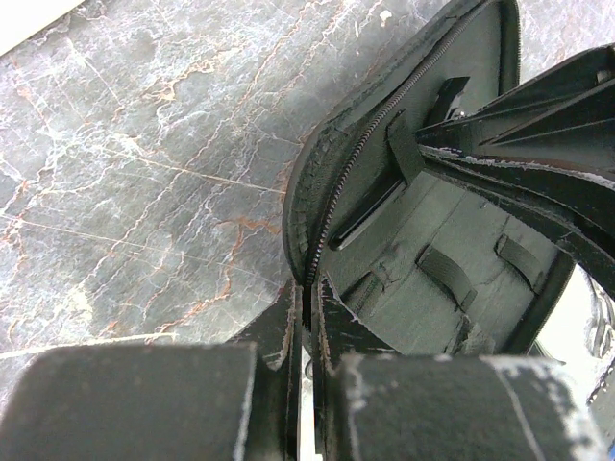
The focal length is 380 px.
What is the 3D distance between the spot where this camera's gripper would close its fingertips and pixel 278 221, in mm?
56

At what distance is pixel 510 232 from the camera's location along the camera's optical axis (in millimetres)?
255

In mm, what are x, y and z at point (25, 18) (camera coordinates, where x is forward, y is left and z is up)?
(144, 111, 82)

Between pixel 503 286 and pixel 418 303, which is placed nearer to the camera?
pixel 418 303

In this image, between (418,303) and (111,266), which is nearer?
(111,266)

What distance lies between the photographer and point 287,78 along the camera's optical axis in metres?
0.20

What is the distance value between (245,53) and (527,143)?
5.32 inches

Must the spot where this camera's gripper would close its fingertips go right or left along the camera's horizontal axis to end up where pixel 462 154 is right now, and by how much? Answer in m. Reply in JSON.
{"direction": "right", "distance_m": 0.063}

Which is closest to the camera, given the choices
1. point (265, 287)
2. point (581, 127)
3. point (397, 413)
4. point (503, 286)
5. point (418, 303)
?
point (397, 413)

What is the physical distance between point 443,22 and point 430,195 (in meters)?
0.09

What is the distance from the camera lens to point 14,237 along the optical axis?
0.15 meters

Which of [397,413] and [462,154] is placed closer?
[397,413]

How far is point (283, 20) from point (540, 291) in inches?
9.58

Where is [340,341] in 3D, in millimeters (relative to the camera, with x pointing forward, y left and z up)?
(80, -6, -23)

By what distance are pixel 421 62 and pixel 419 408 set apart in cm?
15.9

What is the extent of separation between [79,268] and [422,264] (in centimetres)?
17.1

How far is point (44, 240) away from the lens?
15.5 cm

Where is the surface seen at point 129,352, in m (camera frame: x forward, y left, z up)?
(0.034, 0.017, -0.011)

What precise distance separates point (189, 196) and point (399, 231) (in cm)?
11.0

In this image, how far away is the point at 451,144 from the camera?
16.1cm

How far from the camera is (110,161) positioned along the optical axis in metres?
0.16

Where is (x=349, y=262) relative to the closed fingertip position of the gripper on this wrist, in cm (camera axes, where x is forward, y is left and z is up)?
(3.4, -1.9, 0.4)

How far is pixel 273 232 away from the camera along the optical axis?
19.6 centimetres

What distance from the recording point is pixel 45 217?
15.5 cm

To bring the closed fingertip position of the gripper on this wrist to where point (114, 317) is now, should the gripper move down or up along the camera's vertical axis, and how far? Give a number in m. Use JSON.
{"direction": "down", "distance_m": 0.020}

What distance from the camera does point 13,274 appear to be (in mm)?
151

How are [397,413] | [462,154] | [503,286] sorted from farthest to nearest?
1. [503,286]
2. [462,154]
3. [397,413]
